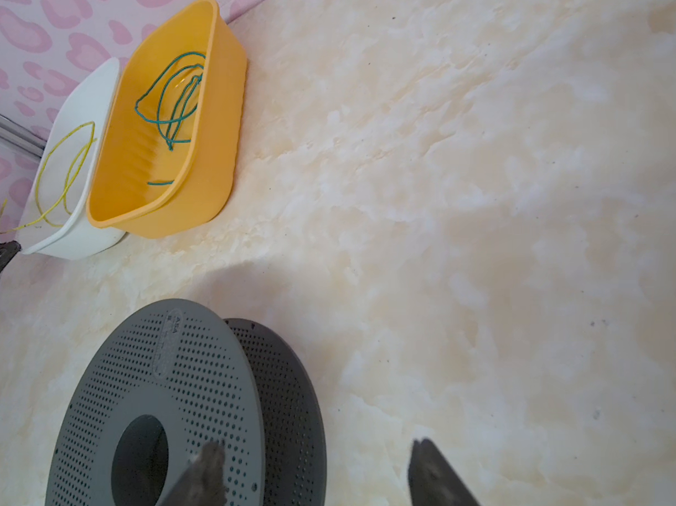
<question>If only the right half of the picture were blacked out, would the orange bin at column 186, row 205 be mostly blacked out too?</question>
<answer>no</answer>
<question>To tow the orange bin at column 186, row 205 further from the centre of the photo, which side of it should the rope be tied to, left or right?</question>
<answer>left</answer>
